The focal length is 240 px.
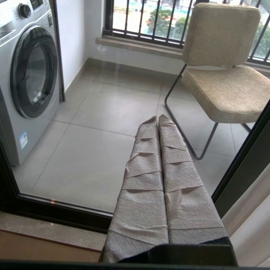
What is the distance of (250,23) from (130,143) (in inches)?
42.33

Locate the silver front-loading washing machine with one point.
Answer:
(8, 75)

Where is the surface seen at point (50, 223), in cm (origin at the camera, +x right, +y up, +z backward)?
(-42.9, -45.2, -122.0)

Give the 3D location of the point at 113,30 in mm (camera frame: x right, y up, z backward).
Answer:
(-171, 809, -1876)

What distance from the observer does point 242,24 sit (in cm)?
150.3

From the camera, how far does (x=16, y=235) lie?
1171 mm

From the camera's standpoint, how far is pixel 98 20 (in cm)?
180.2

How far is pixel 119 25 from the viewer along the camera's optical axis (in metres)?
1.855

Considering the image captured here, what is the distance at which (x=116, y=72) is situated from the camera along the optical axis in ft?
6.634

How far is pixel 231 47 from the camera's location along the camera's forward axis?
5.164ft

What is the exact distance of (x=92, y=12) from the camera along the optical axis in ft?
5.768

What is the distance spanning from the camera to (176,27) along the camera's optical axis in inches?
71.84

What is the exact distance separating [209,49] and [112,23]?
2.562 ft

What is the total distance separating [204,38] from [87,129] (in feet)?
3.125
